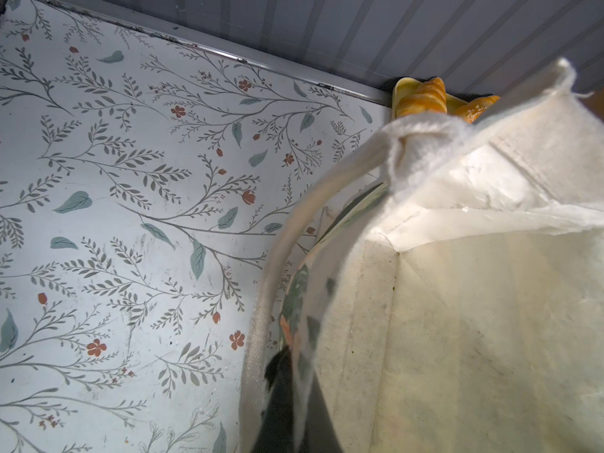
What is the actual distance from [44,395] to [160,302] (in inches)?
4.33

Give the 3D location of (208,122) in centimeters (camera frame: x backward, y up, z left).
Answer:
(-30.9, 12.0, 11.6)

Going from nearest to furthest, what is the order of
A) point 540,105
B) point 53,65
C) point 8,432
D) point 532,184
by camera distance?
1. point 540,105
2. point 532,184
3. point 8,432
4. point 53,65

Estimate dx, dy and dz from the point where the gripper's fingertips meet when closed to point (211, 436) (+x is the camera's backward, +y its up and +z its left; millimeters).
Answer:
(-149, -139, 85)

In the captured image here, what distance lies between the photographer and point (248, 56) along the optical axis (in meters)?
0.36

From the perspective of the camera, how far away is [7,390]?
204mm

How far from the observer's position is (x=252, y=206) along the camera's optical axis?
0.30m

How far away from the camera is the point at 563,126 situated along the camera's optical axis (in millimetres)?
91

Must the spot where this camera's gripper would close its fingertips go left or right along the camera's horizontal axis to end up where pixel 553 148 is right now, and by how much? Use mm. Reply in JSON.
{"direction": "right", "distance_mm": 96}

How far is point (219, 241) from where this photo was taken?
0.28 meters

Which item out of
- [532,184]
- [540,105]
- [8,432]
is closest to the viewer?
[540,105]

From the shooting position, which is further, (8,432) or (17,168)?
(17,168)

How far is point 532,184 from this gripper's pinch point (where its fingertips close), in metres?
0.12

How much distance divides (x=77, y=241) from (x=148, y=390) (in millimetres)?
151

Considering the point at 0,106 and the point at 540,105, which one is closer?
the point at 540,105

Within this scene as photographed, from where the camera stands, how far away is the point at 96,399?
0.22 metres

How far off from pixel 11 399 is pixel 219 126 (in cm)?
30.9

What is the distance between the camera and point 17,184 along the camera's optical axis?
0.24 meters

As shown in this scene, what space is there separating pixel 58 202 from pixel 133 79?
0.15 metres

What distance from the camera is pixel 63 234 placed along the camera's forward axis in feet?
0.78

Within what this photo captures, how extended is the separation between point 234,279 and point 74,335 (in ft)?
0.49

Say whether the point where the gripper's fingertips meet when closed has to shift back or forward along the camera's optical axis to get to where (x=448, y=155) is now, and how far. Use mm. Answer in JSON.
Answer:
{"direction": "back", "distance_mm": 17}

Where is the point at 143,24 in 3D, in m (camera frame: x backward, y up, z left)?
(-0.325, 0.247, 0.209)

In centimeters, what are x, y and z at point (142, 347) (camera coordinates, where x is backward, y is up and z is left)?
(-24.0, -10.9, 15.5)

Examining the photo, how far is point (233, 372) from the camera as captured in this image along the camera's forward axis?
0.855ft

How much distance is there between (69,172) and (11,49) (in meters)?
0.14
